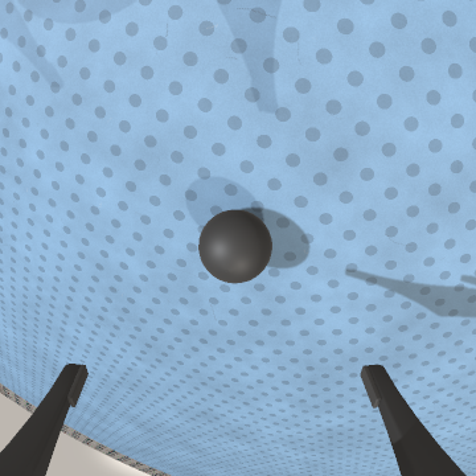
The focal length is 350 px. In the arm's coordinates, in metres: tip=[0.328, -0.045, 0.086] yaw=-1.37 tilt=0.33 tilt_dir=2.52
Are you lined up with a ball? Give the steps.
Ball: pixel (236, 246)
Spot straight below the gripper: (273, 195)
Gap right in the image: about -0.012 m
Gap up in the image: about -0.011 m
Image right, in the arm's axes = (cos(yaw), sin(yaw)) = (cos(-1.37), sin(-1.37)) = (0.199, -0.980)
Image up, in the arm's axes = (-sin(yaw), cos(yaw)) = (0.980, 0.199)
Move = gap right * image right + gap up * image up = -0.012 * (0.199, -0.980) + (-0.011) * (0.980, 0.199) = (-0.013, 0.010) m
Goal = tip + move = (0.328, -0.045) + (-0.013, 0.010) = (0.315, -0.035) m
Distance to move = sqrt((-0.013)^2 + 0.010^2) = 0.016 m
Lined up (within 0.02 m)? 0.016 < 0.02, so yes
